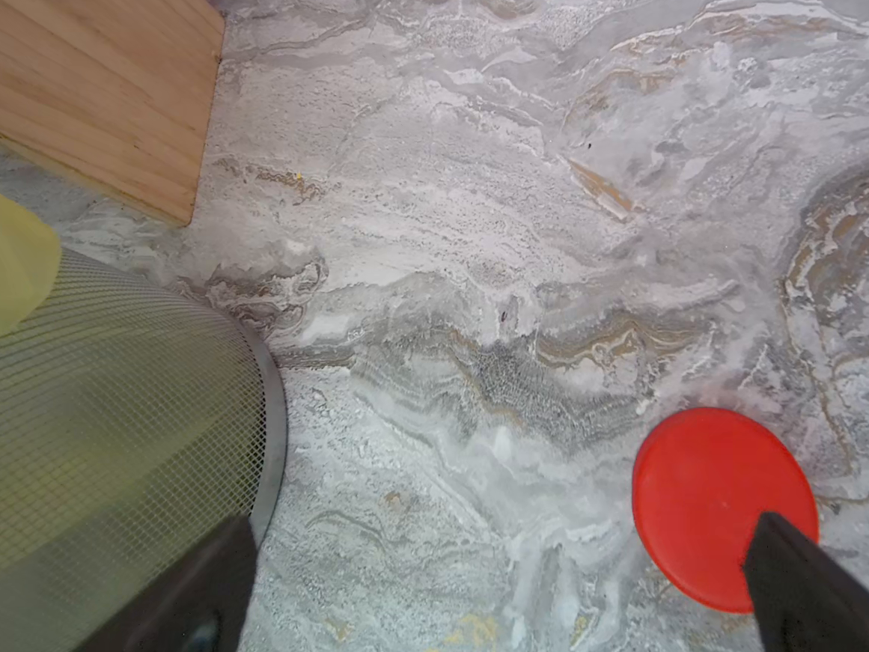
In this wrist-cam shot, is the bin at pixel (7, 478) right of the fingers? No.
left or right of the jaws: the red lid at pixel (717, 499) right
Distance from the jaw tips to the red lid at pixel (717, 499) along the approach axis, in centimeters? Digits only. 7.3
how much further does the gripper need to advance to be level with the bin at pixel (7, 478)
Answer in centimeters. Digits only. 5.9
